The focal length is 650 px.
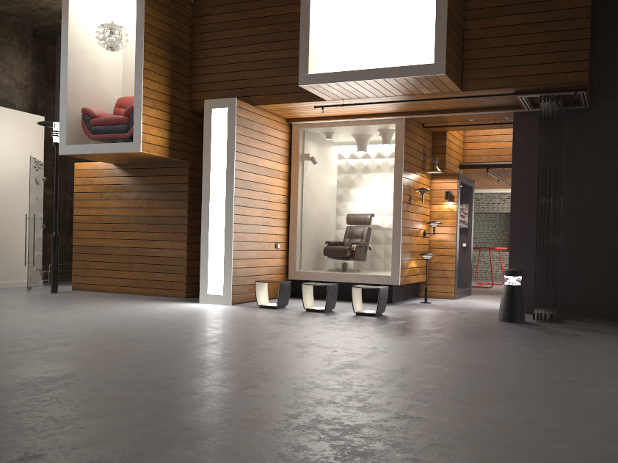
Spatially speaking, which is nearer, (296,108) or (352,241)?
(296,108)

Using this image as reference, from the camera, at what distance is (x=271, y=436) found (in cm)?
318

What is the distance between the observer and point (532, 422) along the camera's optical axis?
11.6ft

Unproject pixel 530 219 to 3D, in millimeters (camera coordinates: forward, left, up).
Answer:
(9669, -3329, 177)

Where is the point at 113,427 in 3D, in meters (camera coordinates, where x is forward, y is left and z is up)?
(3.29, 0.99, -0.99)

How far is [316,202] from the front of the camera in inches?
469

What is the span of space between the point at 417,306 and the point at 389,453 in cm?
742

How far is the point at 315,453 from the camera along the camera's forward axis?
9.63 feet

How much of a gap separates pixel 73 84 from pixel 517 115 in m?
6.88

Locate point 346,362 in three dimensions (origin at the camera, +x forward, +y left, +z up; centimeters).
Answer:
(520, -30, -106)

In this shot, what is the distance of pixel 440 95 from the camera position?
29.6 feet

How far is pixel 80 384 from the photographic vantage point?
14.0 feet

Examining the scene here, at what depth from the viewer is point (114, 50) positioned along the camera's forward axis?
10323mm

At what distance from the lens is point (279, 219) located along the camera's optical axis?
435 inches

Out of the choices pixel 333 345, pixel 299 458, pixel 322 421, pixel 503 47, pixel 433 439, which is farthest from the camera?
pixel 503 47

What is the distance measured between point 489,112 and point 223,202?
4.22 m

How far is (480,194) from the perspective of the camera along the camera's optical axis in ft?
63.3

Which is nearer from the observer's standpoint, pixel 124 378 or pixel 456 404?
pixel 456 404

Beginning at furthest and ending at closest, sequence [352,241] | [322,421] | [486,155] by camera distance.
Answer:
[486,155], [352,241], [322,421]

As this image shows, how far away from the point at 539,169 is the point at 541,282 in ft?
4.96

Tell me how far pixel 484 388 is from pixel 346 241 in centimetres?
782

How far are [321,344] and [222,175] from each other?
4.39 m

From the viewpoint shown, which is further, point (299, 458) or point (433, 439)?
point (433, 439)
